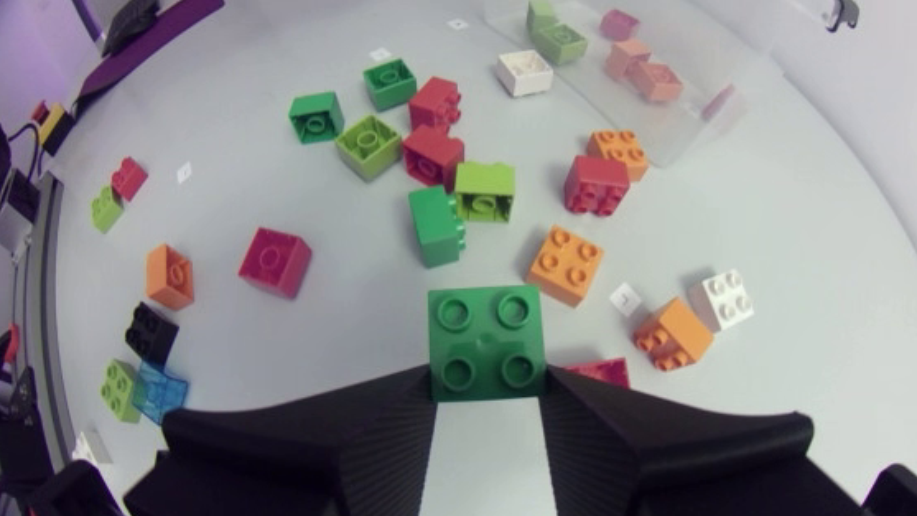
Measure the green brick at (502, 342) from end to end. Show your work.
Actual span ≈ 2.9 cm
Edges: (431, 347), (542, 340)
Apparent span = √((542 - 431)² + (347 - 340)²) = 111 px
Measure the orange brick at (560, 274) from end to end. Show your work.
Actual span ≈ 3.4 cm
Edges: (551, 294), (579, 238)
Apparent span = √((579 - 551)² + (294 - 238)²) = 63 px
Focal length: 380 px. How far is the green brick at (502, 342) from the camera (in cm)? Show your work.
Depth = focal length × actual span / apparent span = 380 × 2.9 / 111 = 9.9 cm
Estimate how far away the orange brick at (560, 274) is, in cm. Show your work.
Depth = focal length × actual span / apparent span = 380 × 3.4 / 63 = 20.5 cm
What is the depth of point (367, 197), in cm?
22.1
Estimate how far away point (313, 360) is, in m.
0.181
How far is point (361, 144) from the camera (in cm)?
21.6
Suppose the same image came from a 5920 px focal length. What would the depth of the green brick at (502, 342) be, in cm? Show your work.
Depth = focal length × actual span / apparent span = 5920 × 2.9 / 111 = 154.7 cm
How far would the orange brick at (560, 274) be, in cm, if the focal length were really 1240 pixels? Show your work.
Depth = focal length × actual span / apparent span = 1240 × 3.4 / 63 = 66.9 cm
